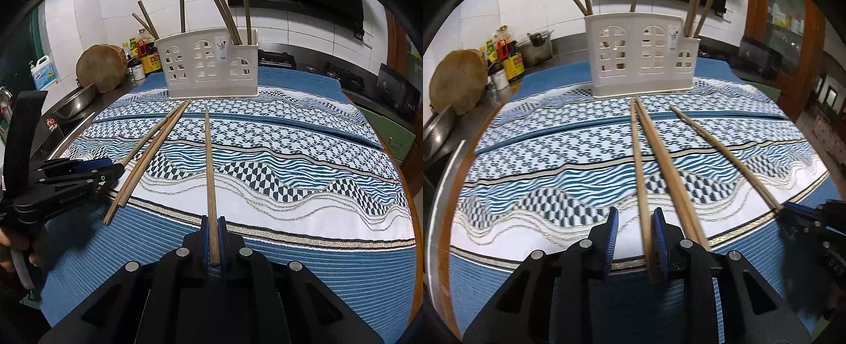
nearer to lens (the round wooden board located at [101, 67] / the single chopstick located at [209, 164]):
single chopstick
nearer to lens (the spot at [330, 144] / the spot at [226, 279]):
spot at [226, 279]
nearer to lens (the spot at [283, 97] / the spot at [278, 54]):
spot at [283, 97]
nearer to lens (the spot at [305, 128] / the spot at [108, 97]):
spot at [305, 128]
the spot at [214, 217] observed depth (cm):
13.5
